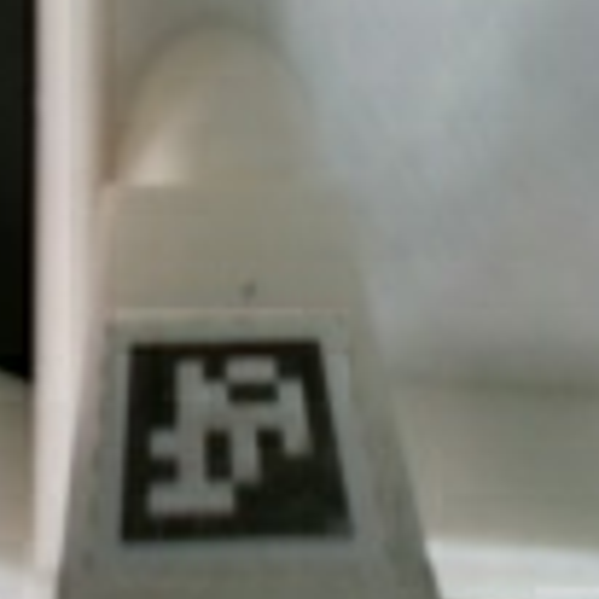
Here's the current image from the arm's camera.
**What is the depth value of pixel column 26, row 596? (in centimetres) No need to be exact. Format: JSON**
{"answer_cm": 13}

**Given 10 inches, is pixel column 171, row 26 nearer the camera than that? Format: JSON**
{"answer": true}

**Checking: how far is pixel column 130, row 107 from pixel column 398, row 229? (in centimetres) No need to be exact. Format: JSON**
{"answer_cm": 4}

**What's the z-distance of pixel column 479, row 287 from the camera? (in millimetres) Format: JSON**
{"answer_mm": 156}

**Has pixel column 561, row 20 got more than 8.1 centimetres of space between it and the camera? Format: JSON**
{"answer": true}

